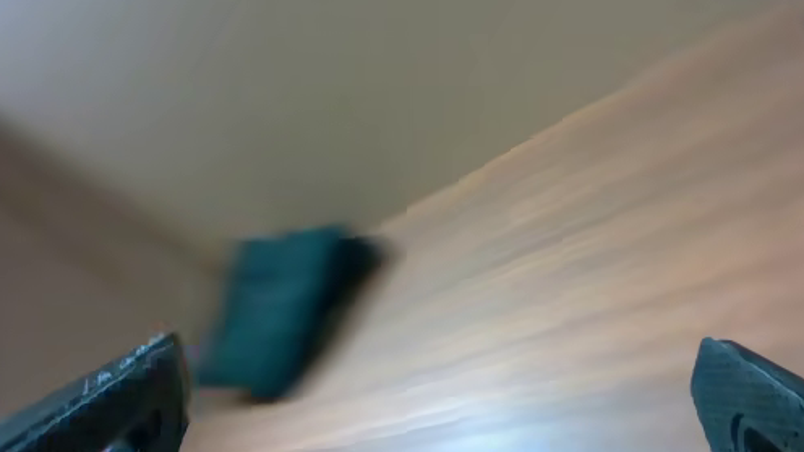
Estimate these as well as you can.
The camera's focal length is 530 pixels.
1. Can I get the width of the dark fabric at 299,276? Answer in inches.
8.9 in.
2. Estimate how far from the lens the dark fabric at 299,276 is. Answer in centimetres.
67.1 cm.
